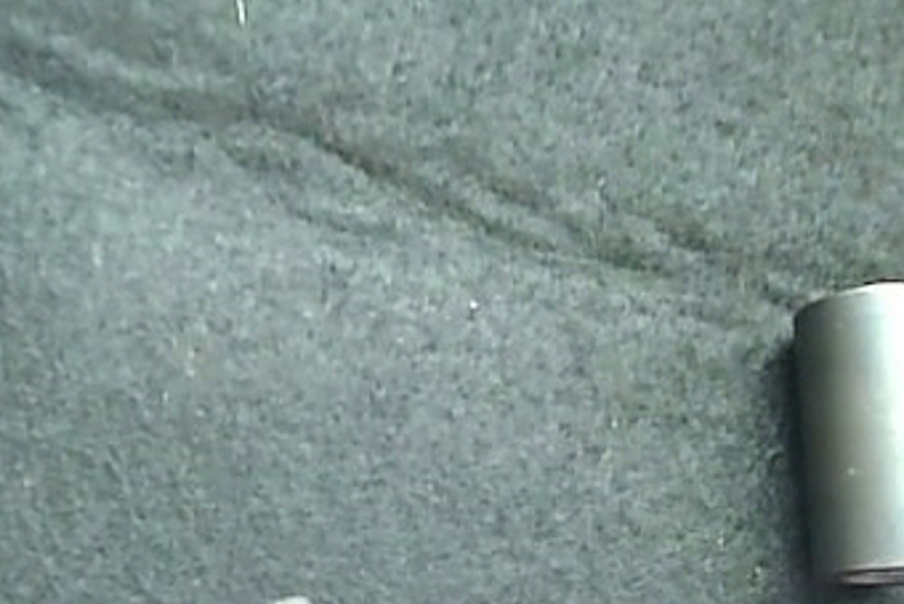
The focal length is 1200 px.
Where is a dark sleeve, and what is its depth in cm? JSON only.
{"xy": [884, 432], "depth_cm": 13.4}
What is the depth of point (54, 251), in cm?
13.6
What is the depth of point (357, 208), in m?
0.14
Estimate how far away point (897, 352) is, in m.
0.13
